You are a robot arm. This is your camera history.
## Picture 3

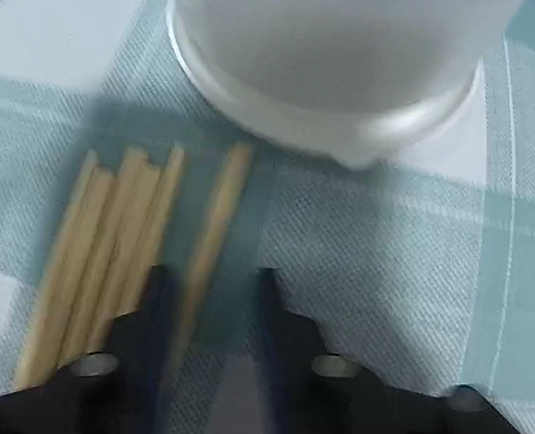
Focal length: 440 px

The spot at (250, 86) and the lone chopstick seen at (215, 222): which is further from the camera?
the lone chopstick seen at (215, 222)
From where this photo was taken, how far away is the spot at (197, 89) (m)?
0.136 m
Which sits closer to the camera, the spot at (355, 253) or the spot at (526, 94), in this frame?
the spot at (355, 253)
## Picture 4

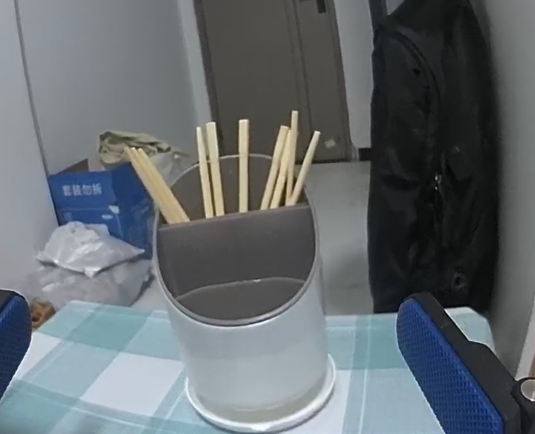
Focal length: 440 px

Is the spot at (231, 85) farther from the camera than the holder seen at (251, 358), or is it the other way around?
the spot at (231, 85)
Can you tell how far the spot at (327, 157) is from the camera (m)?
2.617 m
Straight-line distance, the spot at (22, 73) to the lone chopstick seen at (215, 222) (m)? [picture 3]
0.091 m
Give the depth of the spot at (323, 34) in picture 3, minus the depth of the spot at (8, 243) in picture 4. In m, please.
-1.158 m
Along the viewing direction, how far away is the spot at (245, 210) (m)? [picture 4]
0.330 m
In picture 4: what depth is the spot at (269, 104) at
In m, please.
2.590 m
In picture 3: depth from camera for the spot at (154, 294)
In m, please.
0.103 m
